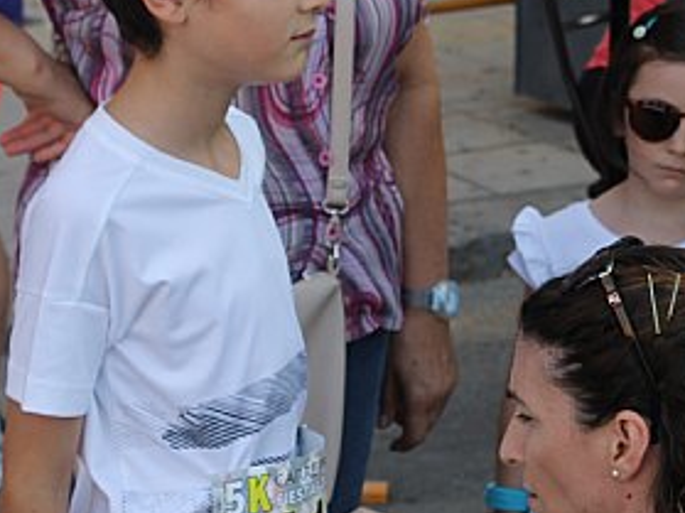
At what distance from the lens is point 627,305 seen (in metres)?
2.43

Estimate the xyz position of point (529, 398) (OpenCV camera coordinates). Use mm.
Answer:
(195, 149, 2504)

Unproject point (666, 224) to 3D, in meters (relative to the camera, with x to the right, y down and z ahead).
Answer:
(0.52, -0.05, 3.85)

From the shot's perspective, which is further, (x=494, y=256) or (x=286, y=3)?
(x=494, y=256)

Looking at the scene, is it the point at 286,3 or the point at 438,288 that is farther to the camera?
the point at 438,288

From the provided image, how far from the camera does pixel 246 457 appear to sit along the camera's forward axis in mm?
2596

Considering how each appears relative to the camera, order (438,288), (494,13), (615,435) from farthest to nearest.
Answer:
(494,13)
(438,288)
(615,435)

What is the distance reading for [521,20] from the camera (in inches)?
315

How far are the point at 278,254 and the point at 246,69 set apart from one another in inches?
8.7

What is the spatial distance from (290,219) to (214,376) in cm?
59

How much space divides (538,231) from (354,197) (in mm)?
706

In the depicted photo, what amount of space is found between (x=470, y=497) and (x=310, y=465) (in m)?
2.62

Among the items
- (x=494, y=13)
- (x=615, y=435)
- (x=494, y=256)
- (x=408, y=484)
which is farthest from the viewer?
(x=494, y=13)

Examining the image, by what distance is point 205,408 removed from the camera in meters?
2.56

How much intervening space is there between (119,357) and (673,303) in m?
0.58

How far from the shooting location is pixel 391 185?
3317mm

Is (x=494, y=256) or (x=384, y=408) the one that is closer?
(x=384, y=408)

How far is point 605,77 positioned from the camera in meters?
4.11

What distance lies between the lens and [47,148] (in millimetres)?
3208

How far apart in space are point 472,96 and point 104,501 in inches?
226

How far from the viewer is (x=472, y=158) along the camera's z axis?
7.51 meters

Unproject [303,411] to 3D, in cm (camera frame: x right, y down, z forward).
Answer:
(-5, 18, 283)

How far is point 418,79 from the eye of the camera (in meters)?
3.36
